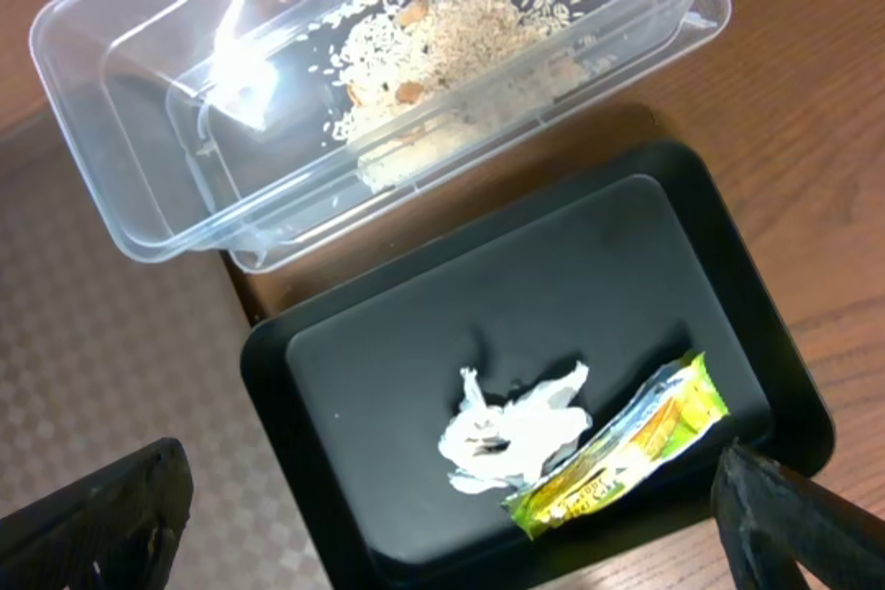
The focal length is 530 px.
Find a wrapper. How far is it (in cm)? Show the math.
Pixel: (623, 452)
Endpoints: (524, 531), (711, 378)
Span in the image = sqrt((711 - 524)^2 + (531 - 378)^2) = 242 px
Actual span: about 13.4 cm
Depth = focal length * actual span / span in the image = 530 * 13.4 / 242 = 29.3 cm
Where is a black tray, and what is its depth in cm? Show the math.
Pixel: (696, 247)
Endpoints: (294, 498), (767, 294)
Span in the image = sqrt((767 - 294)^2 + (498 - 294)^2) = 515 px
Actual span: about 27.8 cm
Depth = focal length * actual span / span in the image = 530 * 27.8 / 515 = 28.6 cm
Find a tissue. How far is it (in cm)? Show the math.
Pixel: (509, 431)
Endpoints: (443, 434), (592, 423)
Span in the image = sqrt((592 - 443)^2 + (434 - 423)^2) = 149 px
Actual span: about 8.3 cm
Depth = focal length * actual span / span in the image = 530 * 8.3 / 149 = 29.5 cm
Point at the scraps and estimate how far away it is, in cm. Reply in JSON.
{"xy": [450, 48], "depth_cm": 31.8}
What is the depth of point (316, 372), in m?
0.328
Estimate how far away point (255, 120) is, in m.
0.337
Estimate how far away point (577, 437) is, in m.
0.301
